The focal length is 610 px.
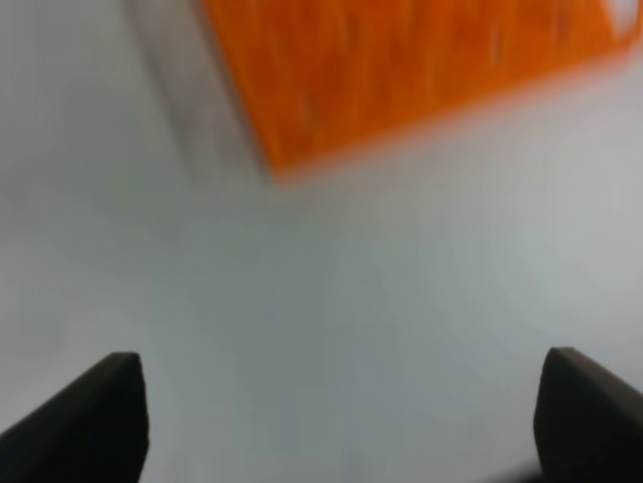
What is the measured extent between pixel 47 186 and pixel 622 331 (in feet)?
0.91

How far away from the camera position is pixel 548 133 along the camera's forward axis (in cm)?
31.9

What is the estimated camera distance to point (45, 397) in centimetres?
25.3

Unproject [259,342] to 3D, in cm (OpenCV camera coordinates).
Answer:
(-3.0, 4.4, 27.2)

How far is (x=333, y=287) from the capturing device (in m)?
0.28

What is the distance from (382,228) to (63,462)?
0.705 feet

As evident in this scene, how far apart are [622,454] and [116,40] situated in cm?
26.2

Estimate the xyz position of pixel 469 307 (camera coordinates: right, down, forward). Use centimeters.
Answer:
(6.9, 3.0, 29.3)

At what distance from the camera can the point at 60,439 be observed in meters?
0.09

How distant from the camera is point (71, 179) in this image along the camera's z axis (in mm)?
265

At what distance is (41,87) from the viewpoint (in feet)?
0.88

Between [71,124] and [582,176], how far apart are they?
0.816 feet

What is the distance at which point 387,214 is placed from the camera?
292 mm

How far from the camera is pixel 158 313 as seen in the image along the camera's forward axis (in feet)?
0.87
